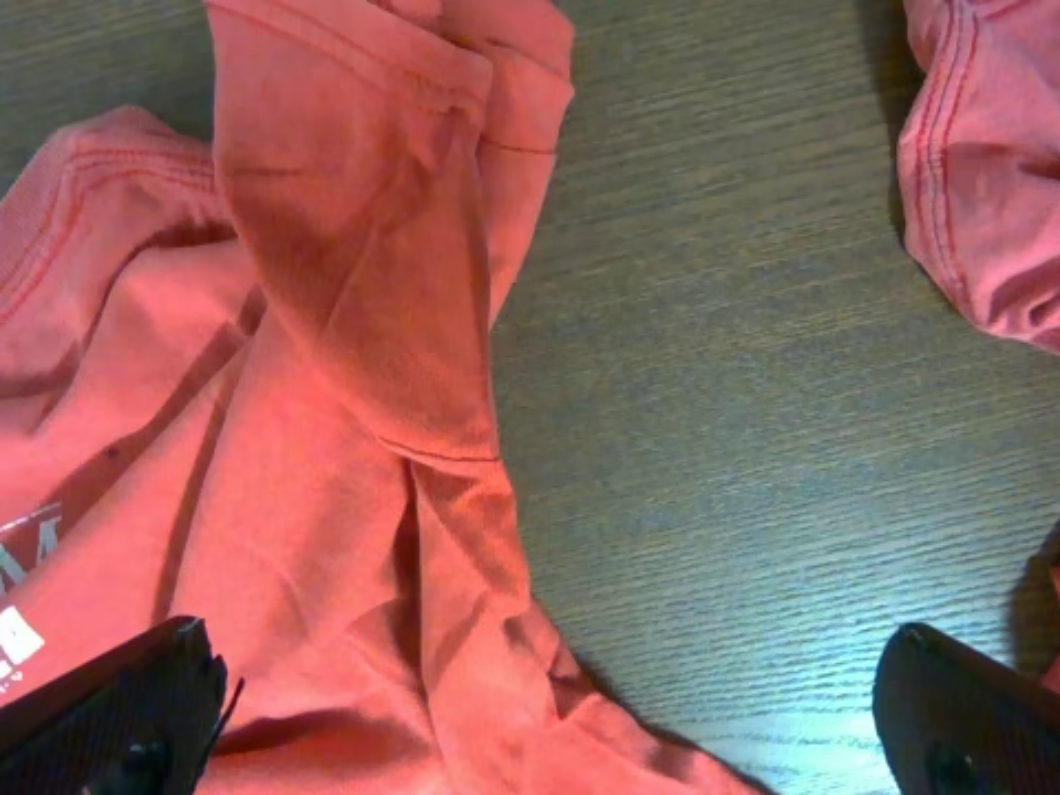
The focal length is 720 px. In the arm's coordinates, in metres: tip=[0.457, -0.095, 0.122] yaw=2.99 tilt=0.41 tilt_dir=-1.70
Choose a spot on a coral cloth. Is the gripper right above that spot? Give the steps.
Coral cloth: pixel (171, 398)
Spot straight below the gripper: (550, 499)
Offset right in the image ≈ -0.116 m
Offset up in the image ≈ 0.031 m
Image right, in the arm's axes = (cos(yaw), sin(yaw)) = (cos(2.99), sin(2.99)) = (-0.989, 0.151)
Image up, in the arm's axes = (-sin(yaw), cos(yaw)) = (-0.151, -0.989)
Move = offset right × image right + offset up × image up = -0.116 × (-0.989, 0.151) + 0.031 × (-0.151, -0.989) = (0.110, -0.048) m
New position = tip + move = (0.457, -0.095) + (0.110, -0.048) = (0.567, -0.143) m
Length of the move = √(0.110² + (-0.048)²) = 0.120 m
Lined up (within 0.02 m)? 0.120 ≥ 0.02, so no
